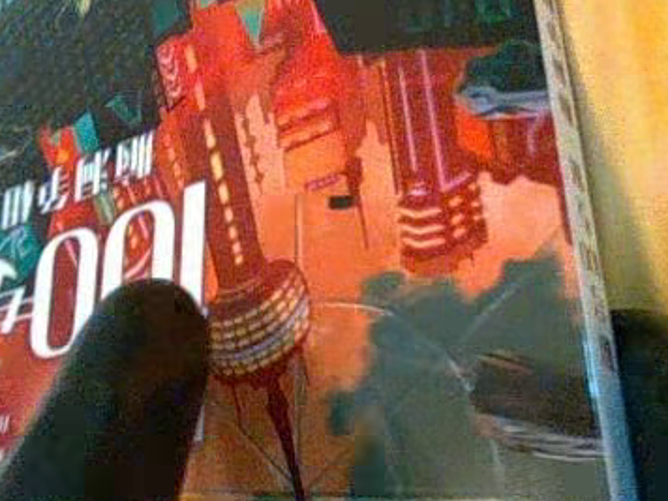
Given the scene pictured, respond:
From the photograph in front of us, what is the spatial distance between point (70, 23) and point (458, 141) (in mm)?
95

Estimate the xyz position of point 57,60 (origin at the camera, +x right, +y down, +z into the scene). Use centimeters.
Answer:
(-5.6, -3.8, 15.5)

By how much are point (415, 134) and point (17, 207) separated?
0.283ft

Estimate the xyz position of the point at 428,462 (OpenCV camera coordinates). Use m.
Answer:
(0.011, 0.025, 0.090)

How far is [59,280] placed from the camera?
5.34 inches

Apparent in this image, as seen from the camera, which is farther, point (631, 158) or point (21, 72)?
point (21, 72)

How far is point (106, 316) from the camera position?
0.324 ft

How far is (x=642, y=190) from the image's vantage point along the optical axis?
0.100 meters

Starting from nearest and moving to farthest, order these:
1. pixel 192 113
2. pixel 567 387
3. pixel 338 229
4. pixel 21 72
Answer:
1. pixel 567 387
2. pixel 338 229
3. pixel 192 113
4. pixel 21 72

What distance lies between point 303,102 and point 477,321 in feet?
0.146

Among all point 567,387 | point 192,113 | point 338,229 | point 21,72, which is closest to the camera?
point 567,387

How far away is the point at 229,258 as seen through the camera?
11.6cm

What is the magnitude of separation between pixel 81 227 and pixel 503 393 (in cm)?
8.4

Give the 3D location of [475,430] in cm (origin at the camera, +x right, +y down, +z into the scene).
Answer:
(1.6, 2.1, 8.8)

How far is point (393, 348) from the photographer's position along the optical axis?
9.7cm

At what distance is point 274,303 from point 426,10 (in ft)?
0.150

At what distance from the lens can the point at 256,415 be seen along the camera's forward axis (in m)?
0.105

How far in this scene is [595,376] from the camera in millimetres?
82

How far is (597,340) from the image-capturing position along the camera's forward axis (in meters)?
0.085

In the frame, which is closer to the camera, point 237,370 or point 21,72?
point 237,370

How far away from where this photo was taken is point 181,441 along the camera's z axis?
0.317ft

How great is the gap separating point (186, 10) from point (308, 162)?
44 millimetres
